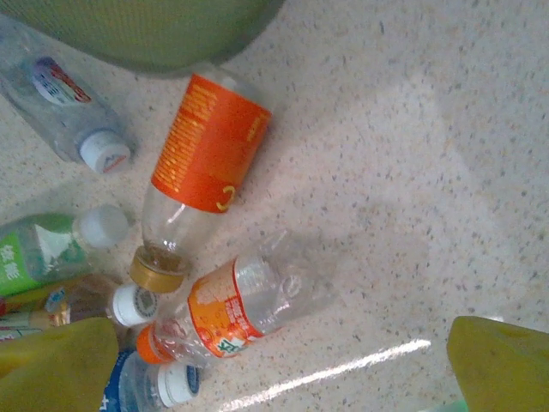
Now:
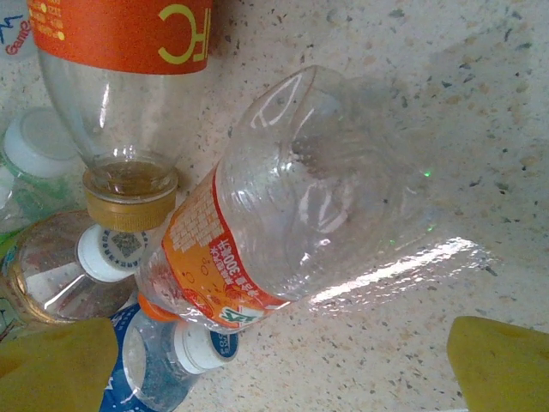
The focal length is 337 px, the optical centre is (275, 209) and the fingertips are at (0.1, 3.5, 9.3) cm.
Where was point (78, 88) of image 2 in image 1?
[163, 207]
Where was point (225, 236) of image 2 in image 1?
[236, 297]
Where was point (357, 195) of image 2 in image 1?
[303, 283]
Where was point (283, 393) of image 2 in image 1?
out of view
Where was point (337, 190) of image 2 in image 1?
[295, 280]
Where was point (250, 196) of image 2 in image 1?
[254, 278]
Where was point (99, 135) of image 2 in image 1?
[161, 230]
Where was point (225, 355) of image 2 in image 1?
[193, 391]
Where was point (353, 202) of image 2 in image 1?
[302, 285]
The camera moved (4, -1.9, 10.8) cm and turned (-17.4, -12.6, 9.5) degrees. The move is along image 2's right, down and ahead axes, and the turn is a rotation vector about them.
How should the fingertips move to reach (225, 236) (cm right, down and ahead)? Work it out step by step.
Same point in image 1: (236, 297)
Lens distortion: small
With the camera's turn undone = (236, 297) rotated by (17.4, 12.6, -9.5) degrees = (317, 192)
Parallax in x = 317 - 225 = 92 px
Pixels from centre = 317 - 275 = 42 px
Depth = (focal length * move right - pixels from centre * move ahead) / parallax = (337 * 4 - 42 * 10.8) / 92 = (1348 - 453.6) / 92 = 894.4 / 92 = 9.7 cm
Right of the camera = (x - centre x) * depth / focal length = (225 - 275) * 9.7 / 337 = -1.4 cm
Down from the camera = (y - centre y) * depth / focal length = (236 - 209) * 9.7 / 337 = 0.8 cm
From the fingertips = (right, down, depth) - fingertips = (-1.4, 0.8, 9.7) - (0.1, 3.5, 9.3) = (-1.5, -2.7, 0.4) cm
Would the fingertips close on that exact spot? no
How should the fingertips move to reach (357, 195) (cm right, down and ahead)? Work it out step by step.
Same point in image 1: (303, 283)
Lens distortion: small
With the camera's turn undone = (303, 283) rotated by (17.4, 12.6, -9.5) degrees = (383, 168)
Parallax in y = 168 - 195 = -27 px
Pixels from centre = 168 - 209 = -41 px
Depth = (focal length * move down - pixels from centre * move ahead) / parallax = (337 * (-1.9) - (-41) * 10.8) / (-27) = (-640.3 - (-442.8)) / (-27) = -197.5 / (-27) = 7.3 cm
Right of the camera = (x - centre x) * depth / focal length = (357 - 275) * 7.3 / 337 = 1.8 cm
Down from the camera = (y - centre y) * depth / focal length = (195 - 209) * 7.3 / 337 = -0.3 cm
From the fingertips = (right, down, depth) - fingertips = (1.8, -0.3, 7.3) - (0.1, 3.5, 9.3) = (1.7, -3.8, -2.0) cm
Would the fingertips close on that exact spot? no
